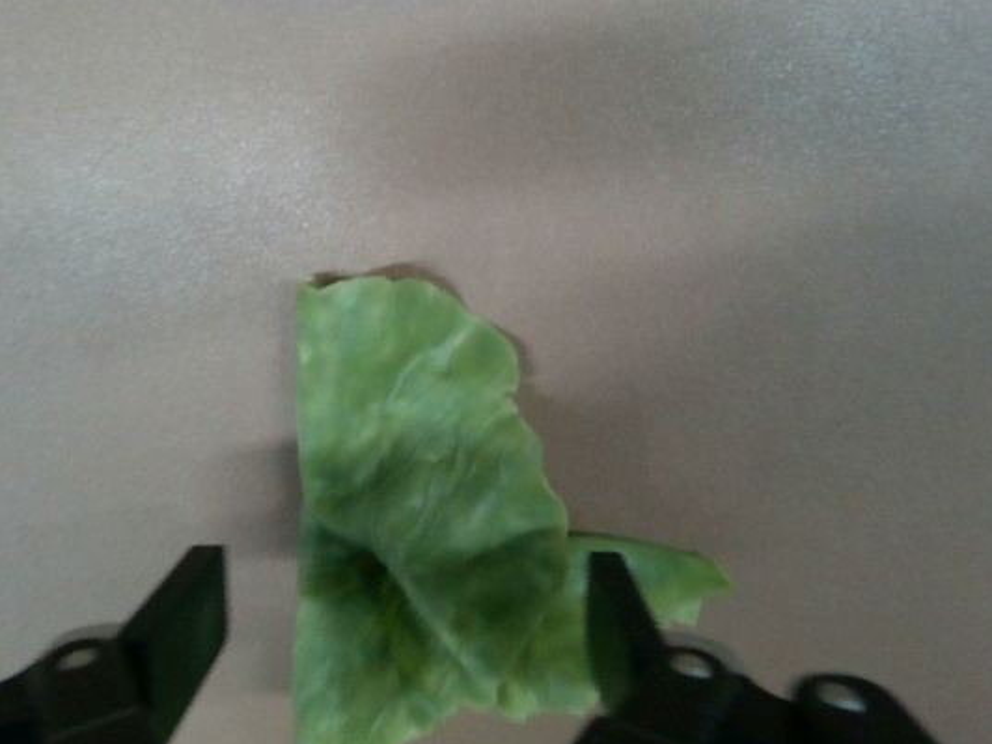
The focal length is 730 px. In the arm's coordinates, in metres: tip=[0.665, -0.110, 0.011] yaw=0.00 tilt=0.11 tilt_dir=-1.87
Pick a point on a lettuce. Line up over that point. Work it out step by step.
Lettuce: at (418, 519)
Where the gripper would land: (406, 594)
Offset right in the picture ≈ 0.003 m
Offset up in the picture ≈ 0.019 m
Picture right, in the arm's axes = (cos(yaw), sin(yaw)) = (cos(0.00), sin(0.00)) = (1.000, 0.000)
Picture up, in the arm's axes = (-sin(yaw), cos(yaw)) = (0.000, 1.000)
Move = offset right · picture right + offset up · picture up = 0.003 · (1.000, 0.000) + 0.019 · (0.000, 1.000) = (0.003, 0.019) m
Target = tip + move = (0.665, -0.110) + (0.003, 0.019) = (0.668, -0.091) m
Length of the move = √(0.003² + 0.019²) = 0.019 m
Lined up already (within 0.02 m)? 0.019 < 0.02, so yes
